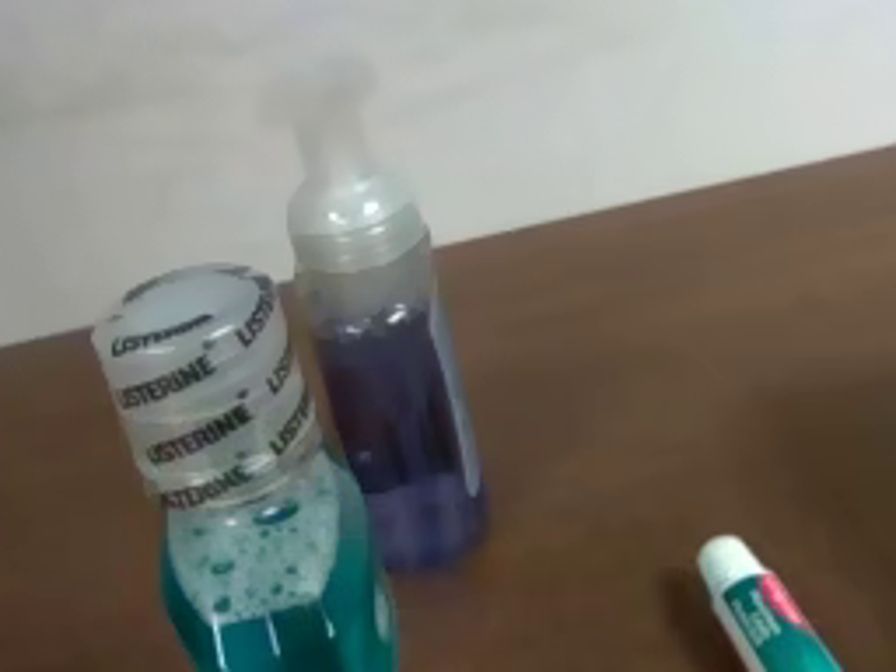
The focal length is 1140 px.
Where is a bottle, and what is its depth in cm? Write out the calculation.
Location: (274, 586)
Edges: (198, 666), (393, 607)
Size in the image = sqrt((393 - 198)**2 + (666 - 607)**2) = 204 px
Real size ~ 3.5 cm
Depth = focal length * real size / size in the image = 1140 * 3.5 / 204 = 19.6 cm
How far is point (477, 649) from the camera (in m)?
0.351
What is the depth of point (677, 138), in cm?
62.7
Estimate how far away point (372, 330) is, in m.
0.352
